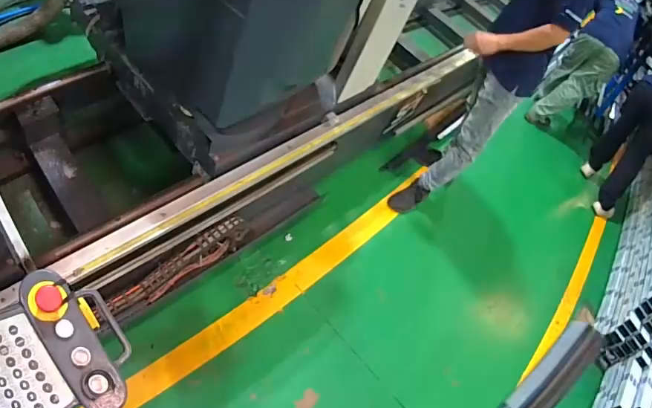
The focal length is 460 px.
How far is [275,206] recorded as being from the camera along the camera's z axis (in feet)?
5.860

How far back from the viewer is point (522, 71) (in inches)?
68.92

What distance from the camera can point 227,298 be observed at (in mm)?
1706

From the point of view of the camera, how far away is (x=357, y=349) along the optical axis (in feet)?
5.872

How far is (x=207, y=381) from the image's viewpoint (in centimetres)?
146.5

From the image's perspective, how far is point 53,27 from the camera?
2265mm

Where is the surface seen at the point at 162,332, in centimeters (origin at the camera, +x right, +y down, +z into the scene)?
(-57.4, 47.3, 153.2)

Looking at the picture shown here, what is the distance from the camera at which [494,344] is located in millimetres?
2112

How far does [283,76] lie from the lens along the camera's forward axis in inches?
46.04

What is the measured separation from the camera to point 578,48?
332.1 cm

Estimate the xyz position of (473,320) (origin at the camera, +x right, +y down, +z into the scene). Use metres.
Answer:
(0.753, 0.579, 2.166)
